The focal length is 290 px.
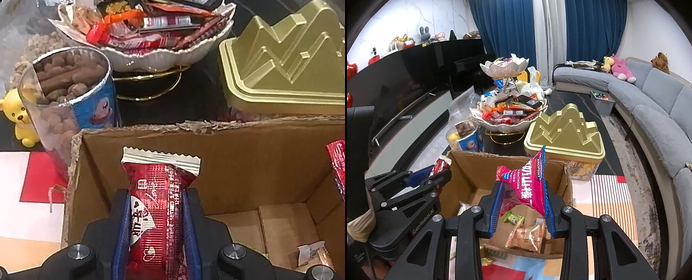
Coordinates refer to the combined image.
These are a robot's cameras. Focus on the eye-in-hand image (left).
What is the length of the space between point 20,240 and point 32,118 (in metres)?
0.148

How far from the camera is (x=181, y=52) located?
13.65 inches

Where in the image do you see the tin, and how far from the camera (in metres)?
(296, 59), 0.289 metres

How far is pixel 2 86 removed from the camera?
3.655ft

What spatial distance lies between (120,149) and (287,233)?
0.206 metres

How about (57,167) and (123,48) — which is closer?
(57,167)

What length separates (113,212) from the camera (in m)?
0.101

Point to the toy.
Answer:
(16, 117)

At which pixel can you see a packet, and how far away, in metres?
(159,218), 0.109 metres

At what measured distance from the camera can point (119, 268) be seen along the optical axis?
0.079 m

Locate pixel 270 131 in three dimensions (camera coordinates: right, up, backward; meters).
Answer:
(0.072, 0.006, -0.205)

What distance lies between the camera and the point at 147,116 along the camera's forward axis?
0.422 meters

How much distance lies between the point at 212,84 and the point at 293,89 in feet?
0.619

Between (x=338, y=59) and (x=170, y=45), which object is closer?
(x=338, y=59)

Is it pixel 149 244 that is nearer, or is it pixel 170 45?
pixel 149 244

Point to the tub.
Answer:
[72, 101]

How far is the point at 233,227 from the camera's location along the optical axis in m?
0.299

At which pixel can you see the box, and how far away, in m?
(221,176), 0.246 m

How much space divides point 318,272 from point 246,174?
0.598ft

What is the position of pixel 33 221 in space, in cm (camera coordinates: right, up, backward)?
(-16.4, -10.0, -30.8)

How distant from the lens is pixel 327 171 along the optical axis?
0.860 feet

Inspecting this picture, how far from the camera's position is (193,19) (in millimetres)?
380

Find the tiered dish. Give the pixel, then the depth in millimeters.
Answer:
(145,31), 368 millimeters
